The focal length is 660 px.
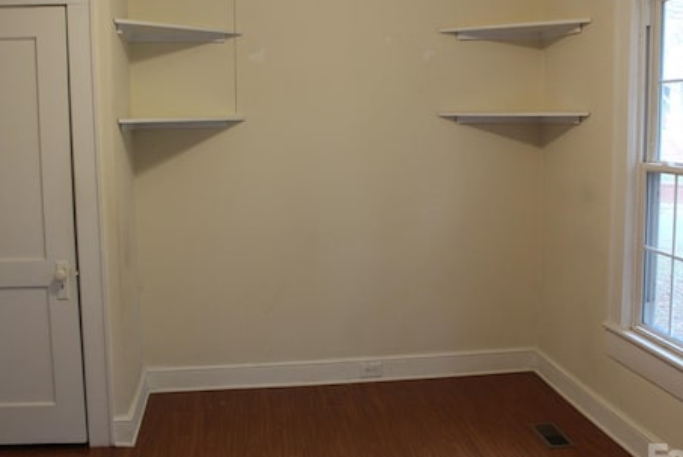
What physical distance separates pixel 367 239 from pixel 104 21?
1.77 m

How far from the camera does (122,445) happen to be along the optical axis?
10.1ft

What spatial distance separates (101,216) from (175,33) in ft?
3.46

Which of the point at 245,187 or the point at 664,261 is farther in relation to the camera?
the point at 245,187

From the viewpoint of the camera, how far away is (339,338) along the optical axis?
3794 millimetres

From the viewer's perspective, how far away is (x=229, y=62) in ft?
11.4

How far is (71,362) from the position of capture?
3001mm

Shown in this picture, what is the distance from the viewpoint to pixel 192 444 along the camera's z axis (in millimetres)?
3106

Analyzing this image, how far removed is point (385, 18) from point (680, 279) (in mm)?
1954

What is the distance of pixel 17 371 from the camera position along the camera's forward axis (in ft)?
9.83

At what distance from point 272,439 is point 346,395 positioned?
0.61m

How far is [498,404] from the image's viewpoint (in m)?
3.52

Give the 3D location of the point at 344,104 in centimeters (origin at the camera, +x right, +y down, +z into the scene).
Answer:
(2, -68, 361)

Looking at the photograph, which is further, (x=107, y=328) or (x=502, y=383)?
(x=502, y=383)

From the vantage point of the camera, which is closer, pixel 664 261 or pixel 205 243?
pixel 664 261

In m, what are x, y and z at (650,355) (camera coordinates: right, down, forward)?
(1.31, 0.53, 2.85)

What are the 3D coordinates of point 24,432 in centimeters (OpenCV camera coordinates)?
(-146, 94, 303)

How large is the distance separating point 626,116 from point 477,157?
95cm

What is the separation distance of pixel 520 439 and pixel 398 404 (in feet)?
2.16

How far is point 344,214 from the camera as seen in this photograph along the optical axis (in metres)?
3.70

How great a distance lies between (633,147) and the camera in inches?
116
